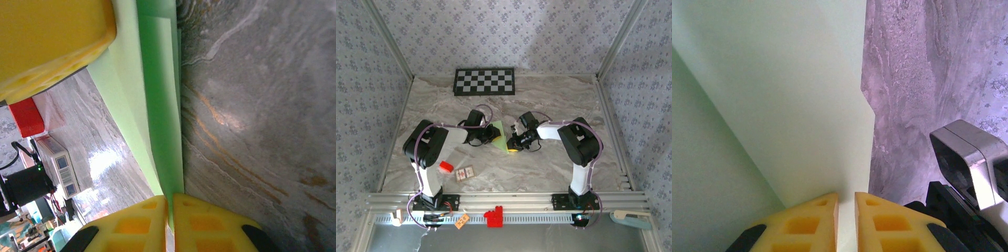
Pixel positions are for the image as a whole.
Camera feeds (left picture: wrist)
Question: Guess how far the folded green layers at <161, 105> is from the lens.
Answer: Approx. 73 millimetres

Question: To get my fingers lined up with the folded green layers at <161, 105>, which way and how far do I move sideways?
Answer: Left by 4 millimetres

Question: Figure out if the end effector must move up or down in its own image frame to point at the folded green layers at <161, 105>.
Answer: Up

